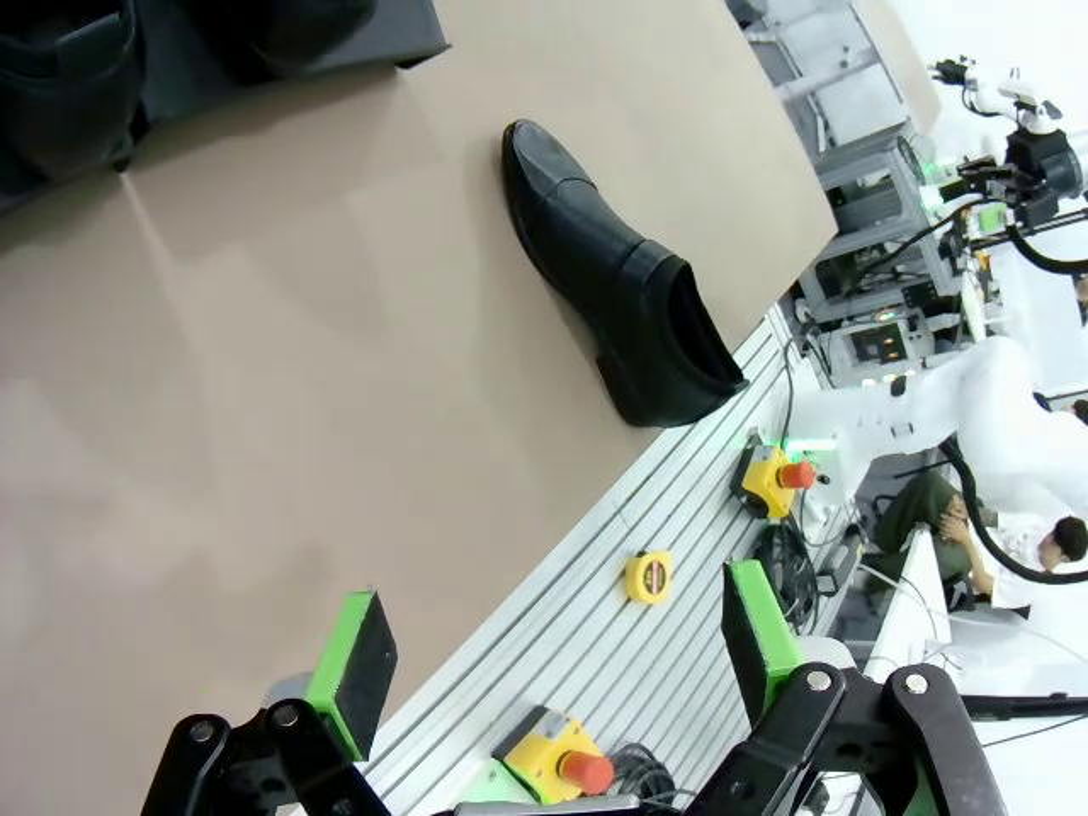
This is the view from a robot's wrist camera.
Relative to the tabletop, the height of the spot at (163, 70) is 6.8 centimeters.
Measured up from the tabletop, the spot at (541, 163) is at 3.2 centimeters.
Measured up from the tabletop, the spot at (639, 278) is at 7.9 centimeters.
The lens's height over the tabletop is 35.0 centimeters.
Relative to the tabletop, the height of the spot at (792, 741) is 30.7 centimeters.
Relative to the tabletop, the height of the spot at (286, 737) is 24.5 centimeters.
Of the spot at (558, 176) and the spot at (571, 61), the spot at (571, 61) is lower.
